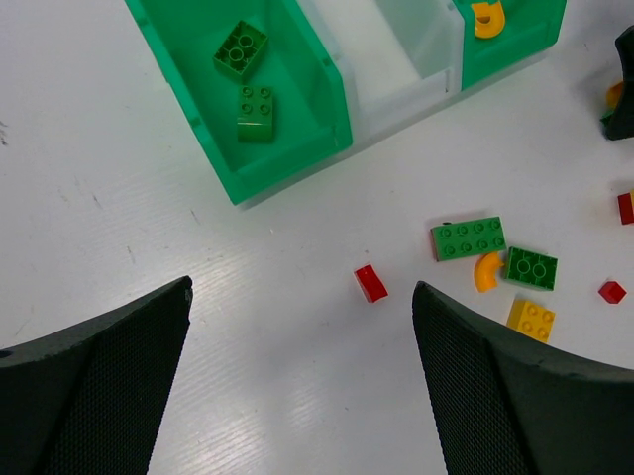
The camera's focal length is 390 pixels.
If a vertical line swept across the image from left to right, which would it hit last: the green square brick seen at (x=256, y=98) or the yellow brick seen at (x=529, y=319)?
the yellow brick
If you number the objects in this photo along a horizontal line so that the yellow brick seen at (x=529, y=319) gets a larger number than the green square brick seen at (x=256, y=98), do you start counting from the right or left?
left
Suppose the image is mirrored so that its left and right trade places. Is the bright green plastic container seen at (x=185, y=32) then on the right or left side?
right
